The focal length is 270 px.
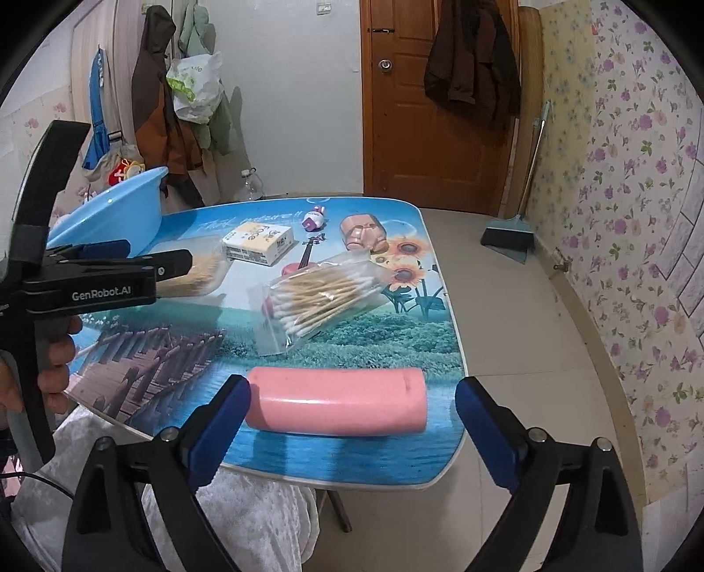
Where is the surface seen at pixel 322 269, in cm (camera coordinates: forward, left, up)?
(20.3, 2.3, 2.4)

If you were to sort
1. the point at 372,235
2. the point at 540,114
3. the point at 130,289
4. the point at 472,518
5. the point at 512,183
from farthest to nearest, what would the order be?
the point at 512,183, the point at 540,114, the point at 472,518, the point at 372,235, the point at 130,289

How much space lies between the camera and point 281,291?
0.644 ft

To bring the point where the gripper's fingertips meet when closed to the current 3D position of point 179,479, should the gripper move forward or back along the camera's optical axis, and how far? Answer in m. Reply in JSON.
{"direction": "back", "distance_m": 0.085}

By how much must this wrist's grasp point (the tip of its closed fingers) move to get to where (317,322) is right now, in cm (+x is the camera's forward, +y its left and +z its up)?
(5.3, 2.5, 2.2)

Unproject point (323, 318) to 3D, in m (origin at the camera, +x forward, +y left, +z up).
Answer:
(0.184, 0.020, -0.012)

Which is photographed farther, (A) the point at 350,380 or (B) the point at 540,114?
(B) the point at 540,114

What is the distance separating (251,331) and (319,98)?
61.49 inches

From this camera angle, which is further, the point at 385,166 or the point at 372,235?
the point at 385,166

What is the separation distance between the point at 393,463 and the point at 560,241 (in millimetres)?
1401

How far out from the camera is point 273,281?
0.685 ft

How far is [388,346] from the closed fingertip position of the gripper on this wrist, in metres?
0.053

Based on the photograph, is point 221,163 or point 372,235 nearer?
point 372,235

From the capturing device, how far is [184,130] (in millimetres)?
860

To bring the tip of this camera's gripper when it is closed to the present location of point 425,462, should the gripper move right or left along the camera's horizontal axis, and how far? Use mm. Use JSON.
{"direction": "right", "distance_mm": 36}

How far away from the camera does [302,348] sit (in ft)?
0.577

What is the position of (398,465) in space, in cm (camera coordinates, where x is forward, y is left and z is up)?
(11.6, -2.3, -8.2)

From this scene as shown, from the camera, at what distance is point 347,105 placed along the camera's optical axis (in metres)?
1.232

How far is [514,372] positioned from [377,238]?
2.515 ft

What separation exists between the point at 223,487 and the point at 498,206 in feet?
6.345

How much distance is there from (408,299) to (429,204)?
159.7 cm

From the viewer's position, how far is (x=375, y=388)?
118 mm

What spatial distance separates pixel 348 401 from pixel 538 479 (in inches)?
3.36

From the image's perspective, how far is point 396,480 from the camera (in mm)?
109

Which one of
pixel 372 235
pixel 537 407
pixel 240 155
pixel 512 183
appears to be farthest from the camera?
pixel 240 155

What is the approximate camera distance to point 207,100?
2.738 ft

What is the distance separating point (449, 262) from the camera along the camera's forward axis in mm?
1198
